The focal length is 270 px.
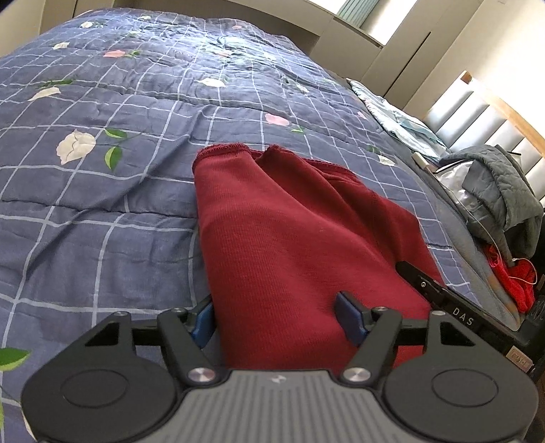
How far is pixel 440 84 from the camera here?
1637mm

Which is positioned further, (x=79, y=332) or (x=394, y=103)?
(x=394, y=103)

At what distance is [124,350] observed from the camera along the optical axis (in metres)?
0.062

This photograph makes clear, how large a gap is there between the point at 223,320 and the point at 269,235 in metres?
0.053

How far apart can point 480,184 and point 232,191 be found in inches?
31.50

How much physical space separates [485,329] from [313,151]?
307mm

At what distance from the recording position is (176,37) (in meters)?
0.577

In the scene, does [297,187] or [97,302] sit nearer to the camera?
[97,302]

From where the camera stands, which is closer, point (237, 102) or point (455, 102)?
point (237, 102)

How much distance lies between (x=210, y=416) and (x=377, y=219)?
0.737 ft

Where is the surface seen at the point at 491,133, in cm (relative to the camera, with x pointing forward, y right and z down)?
(107.8, 126.7, -53.7)

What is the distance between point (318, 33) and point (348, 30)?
22.3cm

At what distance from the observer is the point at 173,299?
0.527 ft

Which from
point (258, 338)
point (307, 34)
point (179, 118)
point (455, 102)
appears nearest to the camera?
point (258, 338)

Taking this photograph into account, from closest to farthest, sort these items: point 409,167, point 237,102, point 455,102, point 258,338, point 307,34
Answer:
1. point 258,338
2. point 237,102
3. point 409,167
4. point 455,102
5. point 307,34

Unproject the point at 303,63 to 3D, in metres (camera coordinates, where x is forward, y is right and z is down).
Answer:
(0.808, 0.105, -0.558)

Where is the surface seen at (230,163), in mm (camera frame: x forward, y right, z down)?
(191, -31, -43)

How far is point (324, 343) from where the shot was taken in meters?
0.114

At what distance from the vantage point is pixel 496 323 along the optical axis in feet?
0.473

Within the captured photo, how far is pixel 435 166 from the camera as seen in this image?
88.0 cm

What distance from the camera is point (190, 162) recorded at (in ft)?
0.849

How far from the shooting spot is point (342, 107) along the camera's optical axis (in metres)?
0.619

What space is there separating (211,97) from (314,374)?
1.344 feet
